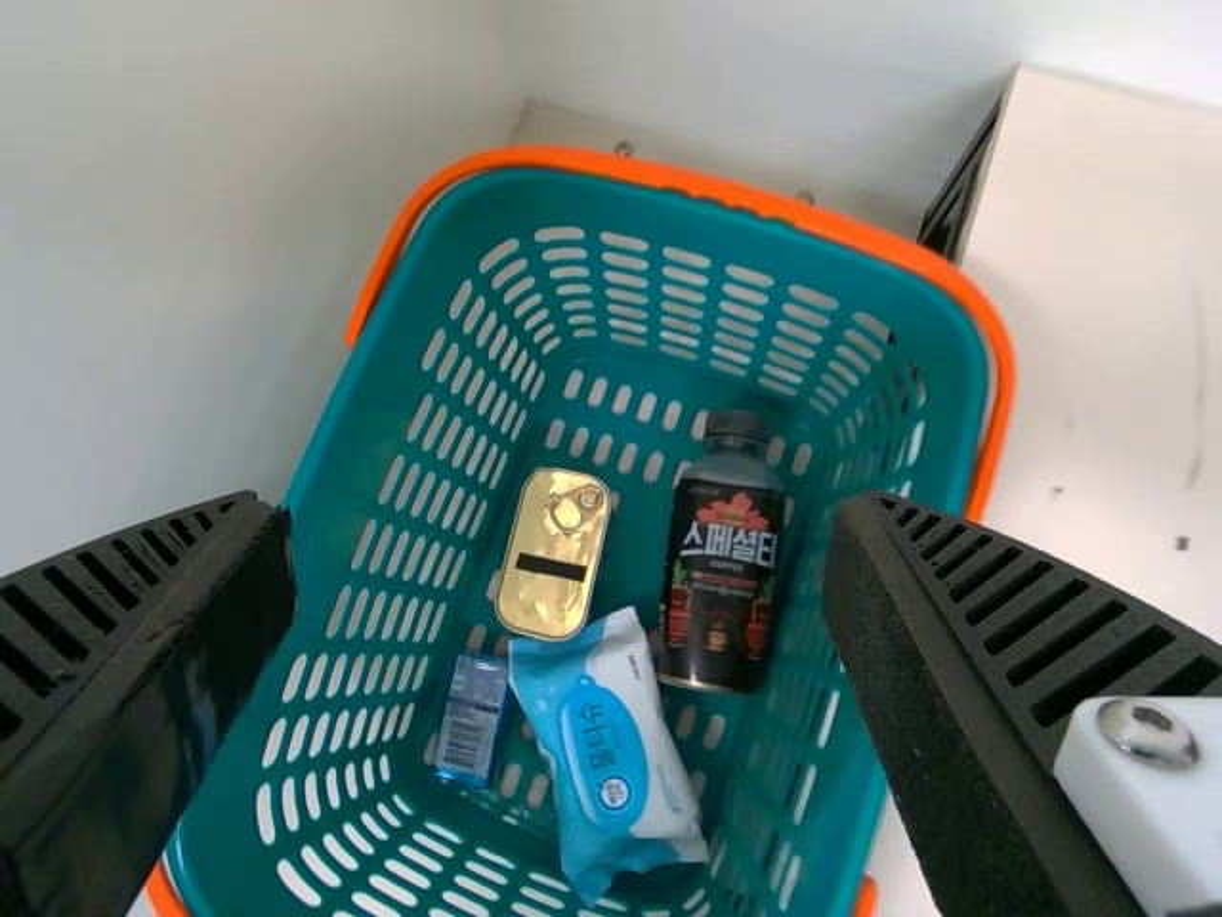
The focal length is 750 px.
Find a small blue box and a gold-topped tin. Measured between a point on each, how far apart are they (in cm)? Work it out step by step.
Small blue box: pixel (470, 719), depth ≈ 45.3 cm
Gold-topped tin: pixel (554, 554), depth ≈ 44.7 cm
Gap across the image ≈ 11.4 cm
Depth gap = 45.3 − 44.7 = 0.6 cm
Total distance = √(gap across the image² + depth gap²) = √(11.4² + 0.6²) = 11.4 cm
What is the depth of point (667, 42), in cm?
46.1
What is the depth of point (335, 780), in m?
0.39
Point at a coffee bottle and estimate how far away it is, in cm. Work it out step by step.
Position in the image: (726, 574)
Edge pixels: (712, 690), (737, 412)
Span in the image = √((737 − 712)² + (690 − 412)²) = 279 px
Actual span ≈ 16.1 cm
Depth = focal length × actual span ÷ span in the image = 750 × 16.1 ÷ 279 = 43.3 cm
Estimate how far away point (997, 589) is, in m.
0.09
